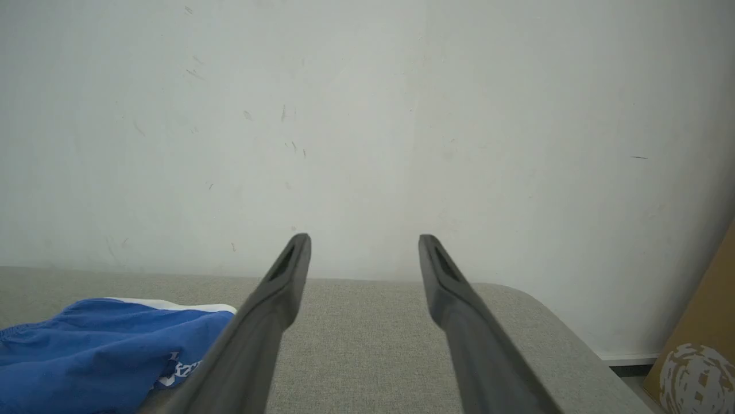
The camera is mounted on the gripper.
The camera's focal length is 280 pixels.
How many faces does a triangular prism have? A triangular prism has five faces.
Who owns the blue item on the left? Can't tell from the photo.
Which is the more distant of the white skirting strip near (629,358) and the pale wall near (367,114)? The white skirting strip.
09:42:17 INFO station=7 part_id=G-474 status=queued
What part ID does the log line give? G-474
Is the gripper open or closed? Open.
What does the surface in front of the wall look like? Flat, speckled grey-beige.
